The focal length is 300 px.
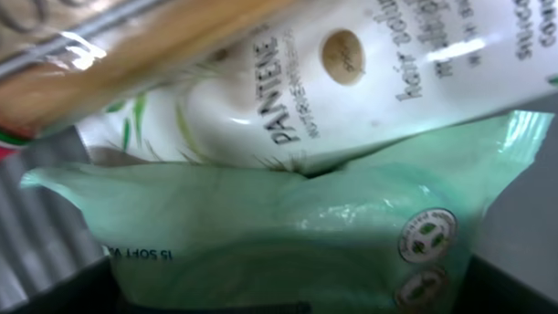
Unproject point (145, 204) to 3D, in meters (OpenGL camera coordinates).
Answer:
(-0.033, -0.012, -0.073)

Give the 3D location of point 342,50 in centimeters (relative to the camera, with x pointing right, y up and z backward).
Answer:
(1.4, 2.4, -6.7)

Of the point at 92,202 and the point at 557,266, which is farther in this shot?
the point at 557,266

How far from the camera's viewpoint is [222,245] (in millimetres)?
69

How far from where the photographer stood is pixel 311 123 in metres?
0.072

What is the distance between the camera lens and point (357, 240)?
6.8 centimetres

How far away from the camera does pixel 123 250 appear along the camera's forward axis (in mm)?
71

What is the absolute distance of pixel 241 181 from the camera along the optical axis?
78 millimetres

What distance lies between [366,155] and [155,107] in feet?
0.191

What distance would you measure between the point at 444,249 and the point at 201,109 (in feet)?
0.227

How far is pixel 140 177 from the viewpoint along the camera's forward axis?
0.078 metres

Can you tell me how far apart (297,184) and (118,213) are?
4.5 cm

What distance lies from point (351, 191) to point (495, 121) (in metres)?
0.043

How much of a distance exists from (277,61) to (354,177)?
1.34 inches

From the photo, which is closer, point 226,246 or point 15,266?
point 226,246

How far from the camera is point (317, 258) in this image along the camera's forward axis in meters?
0.069

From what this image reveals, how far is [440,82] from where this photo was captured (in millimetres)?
67

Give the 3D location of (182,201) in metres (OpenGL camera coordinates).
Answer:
(-0.024, -0.011, -0.074)

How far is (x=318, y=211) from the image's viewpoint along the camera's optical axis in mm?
69
